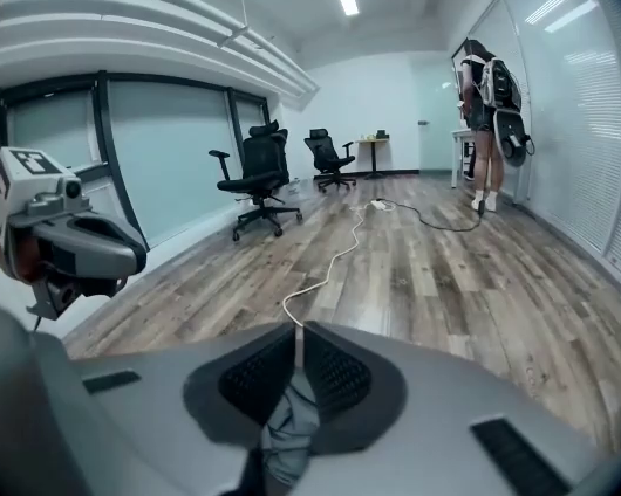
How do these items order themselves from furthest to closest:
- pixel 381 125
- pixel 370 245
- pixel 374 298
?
pixel 381 125 → pixel 370 245 → pixel 374 298

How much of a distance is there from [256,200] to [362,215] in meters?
0.951

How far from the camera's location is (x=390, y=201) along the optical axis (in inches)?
70.75

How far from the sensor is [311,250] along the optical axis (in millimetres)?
1110

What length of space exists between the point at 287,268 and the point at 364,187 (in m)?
2.136

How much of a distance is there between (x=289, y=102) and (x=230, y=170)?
212.7 centimetres

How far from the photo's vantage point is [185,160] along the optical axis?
5.150 ft

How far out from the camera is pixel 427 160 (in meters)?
3.043

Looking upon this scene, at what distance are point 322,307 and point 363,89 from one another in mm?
4142

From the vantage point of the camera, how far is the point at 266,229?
1.544 m

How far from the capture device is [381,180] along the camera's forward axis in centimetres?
296.4

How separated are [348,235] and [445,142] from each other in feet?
11.269

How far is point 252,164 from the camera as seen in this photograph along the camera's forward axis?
166.7 cm

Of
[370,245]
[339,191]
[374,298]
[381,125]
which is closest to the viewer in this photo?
[374,298]

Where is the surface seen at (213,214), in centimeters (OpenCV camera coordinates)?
(-125.0, -42.5, 207.0)

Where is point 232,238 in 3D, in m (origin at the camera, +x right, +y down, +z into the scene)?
(-0.652, -0.079, 1.398)

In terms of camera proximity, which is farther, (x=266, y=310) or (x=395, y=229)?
(x=395, y=229)

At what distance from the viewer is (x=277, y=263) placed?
1.021m

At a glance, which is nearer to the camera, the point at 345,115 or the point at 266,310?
the point at 266,310

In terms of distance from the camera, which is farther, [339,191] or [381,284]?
[339,191]

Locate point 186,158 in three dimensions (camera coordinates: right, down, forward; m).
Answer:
(-1.383, -1.001, 1.573)

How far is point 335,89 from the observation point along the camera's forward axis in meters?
2.914

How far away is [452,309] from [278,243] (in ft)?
3.497
